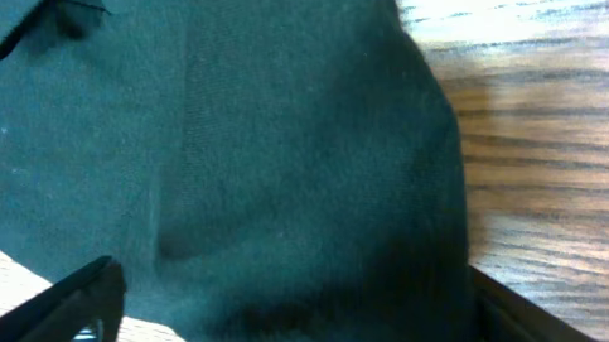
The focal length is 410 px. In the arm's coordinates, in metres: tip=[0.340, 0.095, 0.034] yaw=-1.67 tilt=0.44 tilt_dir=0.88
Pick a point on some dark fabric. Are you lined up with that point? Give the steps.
Dark fabric: at (216, 19)
Going straight down, the gripper lands at: (277, 281)
Error right in the image ≈ -0.018 m
Error up in the image ≈ 0.060 m
Image right, in the arm's axes = (cos(yaw), sin(yaw)) = (cos(-1.67), sin(-1.67)) = (-0.099, -0.995)
Image up, in the arm's axes = (-sin(yaw), cos(yaw)) = (0.995, -0.099)
Move = error right × image right + error up × image up = -0.018 × (-0.099, -0.995) + 0.060 × (0.995, -0.099) = (0.061, 0.012) m
Goal = tip + move = (0.340, 0.095) + (0.061, 0.012) = (0.401, 0.107) m
Length of the move = √(0.061² + 0.012²) = 0.062 m
Lined up (within 0.02 m)? 0.062 ≥ 0.02, so no
